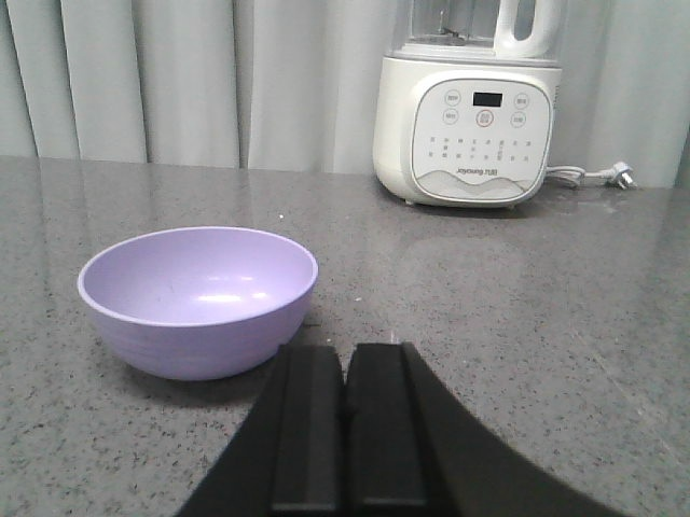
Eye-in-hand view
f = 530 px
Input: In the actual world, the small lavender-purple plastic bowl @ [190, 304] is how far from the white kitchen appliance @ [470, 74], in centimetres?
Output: Close to 37.3 centimetres.
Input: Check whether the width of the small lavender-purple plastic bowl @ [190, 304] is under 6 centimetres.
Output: no
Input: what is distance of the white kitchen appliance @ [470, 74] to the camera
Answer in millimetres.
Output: Estimated at 557 millimetres.
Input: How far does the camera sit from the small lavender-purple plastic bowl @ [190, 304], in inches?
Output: Maybe 14.3 inches.
